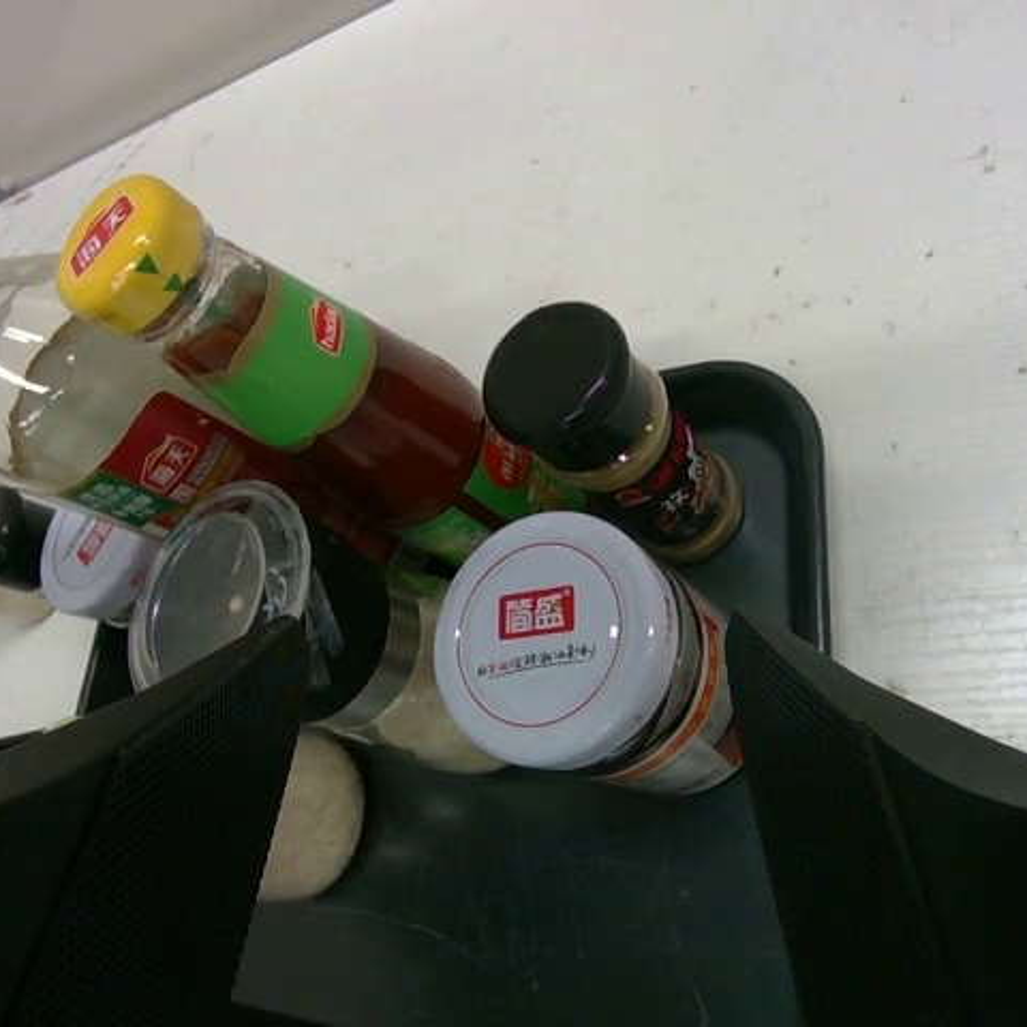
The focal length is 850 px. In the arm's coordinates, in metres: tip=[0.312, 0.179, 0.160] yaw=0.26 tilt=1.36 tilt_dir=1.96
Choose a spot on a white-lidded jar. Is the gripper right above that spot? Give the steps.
White-lidded jar: at (578, 657)
Where the gripper would land: (628, 688)
Offset right in the picture ~ -0.012 m
Offset up in the picture ~ 0.007 m
Picture right, in the arm's axes = (cos(yaw), sin(yaw)) = (cos(0.26), sin(0.26)) = (0.966, 0.257)
Picture up, in the arm's axes = (-sin(yaw), cos(yaw)) = (-0.257, 0.966)
Move = offset right * picture right + offset up * picture up = -0.012 * (0.966, 0.257) + 0.007 * (-0.257, 0.966) = (-0.013, 0.004) m
New position = tip + move = (0.312, 0.179) + (-0.013, 0.004) = (0.299, 0.183) m
Distance to move = sqrt((-0.013)**2 + 0.004**2) = 0.014 m
Lined up (within 0.02 m)? 0.014 < 0.02, so yes
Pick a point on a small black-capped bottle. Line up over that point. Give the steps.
Small black-capped bottle: at (565, 390)
Where the gripper would land: (628, 688)
Offset right in the picture ~ -0.007 m
Offset up in the picture ~ 0.072 m
Picture right, in the arm's axes = (cos(yaw), sin(yaw)) = (cos(0.26), sin(0.26)) = (0.966, 0.257)
Picture up, in the arm's axes = (-sin(yaw), cos(yaw)) = (-0.257, 0.966)
Move = offset right * picture right + offset up * picture up = -0.007 * (0.966, 0.257) + 0.072 * (-0.257, 0.966) = (-0.025, 0.068) m
New position = tip + move = (0.312, 0.179) + (-0.025, 0.068) = (0.287, 0.247) m
Distance to move = sqrt((-0.025)**2 + 0.068**2) = 0.072 m
Lined up before moving (within 0.02 m)? 0.072 >= 0.02, so no
